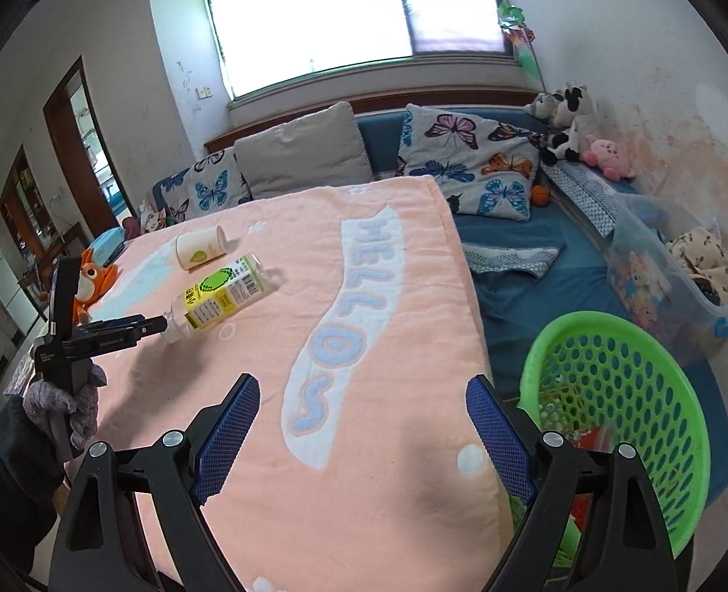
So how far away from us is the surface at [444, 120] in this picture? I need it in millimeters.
Roughly 1003 millimeters
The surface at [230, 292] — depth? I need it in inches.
Roughly 13.1 inches
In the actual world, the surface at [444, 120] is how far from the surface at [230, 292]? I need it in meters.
Roughly 1.084 meters
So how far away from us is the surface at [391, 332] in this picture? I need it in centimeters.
Roughly 28.6 centimeters
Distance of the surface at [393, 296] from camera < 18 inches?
Yep
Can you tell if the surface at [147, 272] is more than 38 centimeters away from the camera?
Yep
